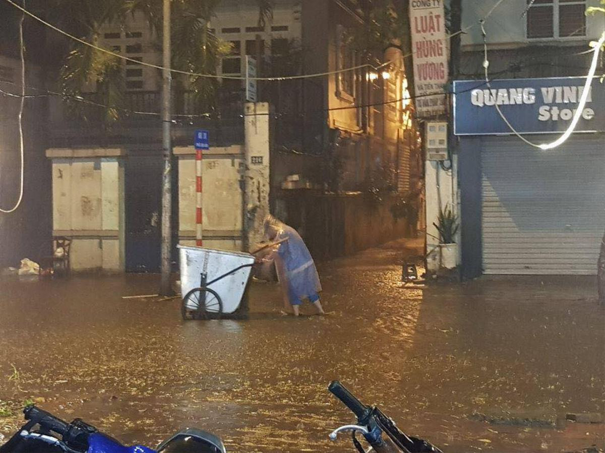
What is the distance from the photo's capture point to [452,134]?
1587cm

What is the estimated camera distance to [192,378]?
26.6 ft

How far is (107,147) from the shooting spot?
19.0 meters

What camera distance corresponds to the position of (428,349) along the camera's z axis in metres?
9.37

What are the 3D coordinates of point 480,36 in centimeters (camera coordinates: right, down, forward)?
(359, -384, 1571)

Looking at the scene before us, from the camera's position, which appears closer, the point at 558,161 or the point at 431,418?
the point at 431,418

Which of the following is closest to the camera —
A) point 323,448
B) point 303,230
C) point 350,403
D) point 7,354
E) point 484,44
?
point 350,403

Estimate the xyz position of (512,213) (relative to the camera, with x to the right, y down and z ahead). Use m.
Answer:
(4.32, -0.26, 16.03)

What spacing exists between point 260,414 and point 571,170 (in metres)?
11.1

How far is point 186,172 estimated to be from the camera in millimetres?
17172

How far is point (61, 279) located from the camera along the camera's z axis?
1708 centimetres

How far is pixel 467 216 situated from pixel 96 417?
10.7 metres

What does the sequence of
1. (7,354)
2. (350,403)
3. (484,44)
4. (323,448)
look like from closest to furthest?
(350,403), (323,448), (7,354), (484,44)

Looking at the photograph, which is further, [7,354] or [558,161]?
[558,161]

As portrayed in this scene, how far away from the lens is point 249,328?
10.8 meters

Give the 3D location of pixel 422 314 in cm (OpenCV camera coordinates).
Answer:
(183, 134, 1188)

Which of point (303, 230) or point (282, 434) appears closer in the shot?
point (282, 434)

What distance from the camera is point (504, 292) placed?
14.0m

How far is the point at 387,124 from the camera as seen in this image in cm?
3011

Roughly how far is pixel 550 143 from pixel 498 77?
1.68 meters

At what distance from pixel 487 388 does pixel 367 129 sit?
19175mm

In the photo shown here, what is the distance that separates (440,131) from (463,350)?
24.3 ft

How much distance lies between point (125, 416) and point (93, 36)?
12855 millimetres
